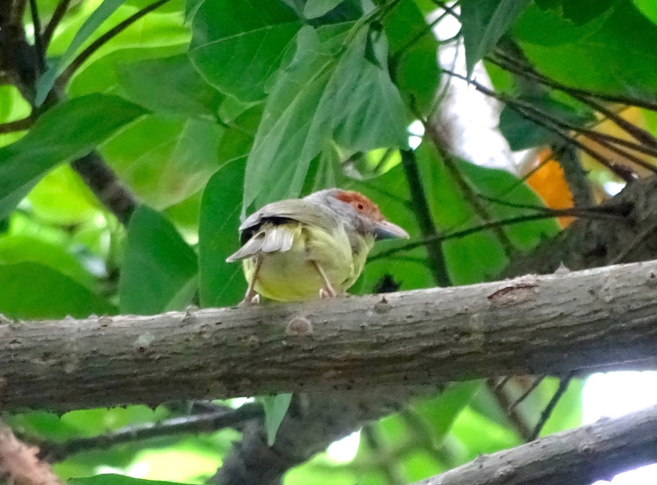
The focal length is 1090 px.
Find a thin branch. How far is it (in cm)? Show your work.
Location: (497, 223)
Edge pixels: (369, 258), (621, 217)
Apparent size = √((621 − 369)² + (258 − 217)²) = 255 px
True size ≈ 11.7 cm
Distance from the camera = focal length × true size ÷ apparent size = 1090 × 11.7 ÷ 255 = 50.0 cm
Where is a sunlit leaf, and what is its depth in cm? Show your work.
Location: (220, 237)
Edge pixels: (217, 305), (226, 163)
Apparent size = √((226 − 217)² + (305 − 163)²) = 142 px
True size ≈ 6.4 cm
Distance from the camera = focal length × true size ÷ apparent size = 1090 × 6.4 ÷ 142 = 49.1 cm
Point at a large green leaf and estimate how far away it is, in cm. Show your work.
Location: (322, 111)
Edge pixels: (242, 209), (384, 39)
Apparent size = √((384 − 242)² + (209 − 39)²) = 222 px
True size ≈ 9.0 cm
Distance from the camera = focal length × true size ÷ apparent size = 1090 × 9.0 ÷ 222 = 44.2 cm
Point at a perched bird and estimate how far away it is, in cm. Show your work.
Location: (310, 245)
Edge pixels: (230, 262), (384, 217)
Apparent size = √((384 − 230)² + (262 − 217)²) = 160 px
True size ≈ 6.2 cm
Distance from the camera = focal length × true size ÷ apparent size = 1090 × 6.2 ÷ 160 = 42.2 cm
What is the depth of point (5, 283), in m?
0.544
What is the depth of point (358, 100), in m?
0.466
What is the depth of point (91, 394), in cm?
37.6
